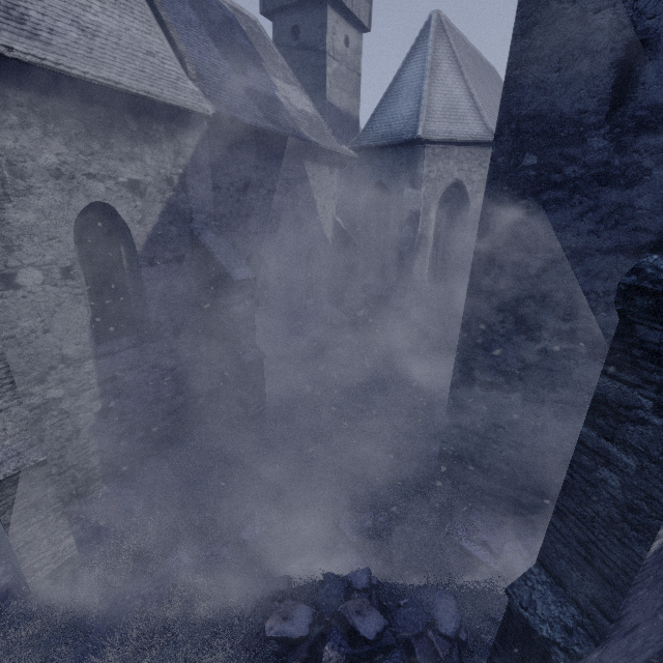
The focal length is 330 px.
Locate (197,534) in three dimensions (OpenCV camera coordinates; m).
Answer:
(-2.25, 3.40, 5.56)

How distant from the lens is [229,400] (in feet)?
27.0

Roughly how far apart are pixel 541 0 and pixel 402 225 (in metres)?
6.52

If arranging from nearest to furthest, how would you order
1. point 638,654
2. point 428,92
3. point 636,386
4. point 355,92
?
1. point 636,386
2. point 638,654
3. point 428,92
4. point 355,92

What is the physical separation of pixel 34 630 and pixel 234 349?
16.5 ft

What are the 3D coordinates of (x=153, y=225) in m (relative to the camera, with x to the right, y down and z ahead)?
(-3.49, -2.09, 6.52)

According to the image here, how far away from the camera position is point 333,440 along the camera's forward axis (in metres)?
7.70

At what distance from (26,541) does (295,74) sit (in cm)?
1871

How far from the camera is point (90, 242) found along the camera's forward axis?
596 centimetres

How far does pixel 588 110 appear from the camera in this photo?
14.1 ft

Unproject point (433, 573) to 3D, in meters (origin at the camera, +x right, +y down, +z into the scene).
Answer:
(1.51, 3.57, 4.89)

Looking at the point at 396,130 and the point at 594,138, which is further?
the point at 396,130

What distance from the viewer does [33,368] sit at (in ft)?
17.5

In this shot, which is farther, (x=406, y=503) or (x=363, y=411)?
(x=363, y=411)

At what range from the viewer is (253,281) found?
7367 mm

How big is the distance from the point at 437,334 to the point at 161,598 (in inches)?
448

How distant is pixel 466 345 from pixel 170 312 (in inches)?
239

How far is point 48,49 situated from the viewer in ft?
15.0

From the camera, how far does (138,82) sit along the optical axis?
554 centimetres

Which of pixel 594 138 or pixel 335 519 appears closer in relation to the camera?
pixel 594 138

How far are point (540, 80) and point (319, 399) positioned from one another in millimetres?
8013

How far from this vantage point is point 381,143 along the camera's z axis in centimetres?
1138

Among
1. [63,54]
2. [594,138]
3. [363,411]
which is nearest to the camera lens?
[594,138]
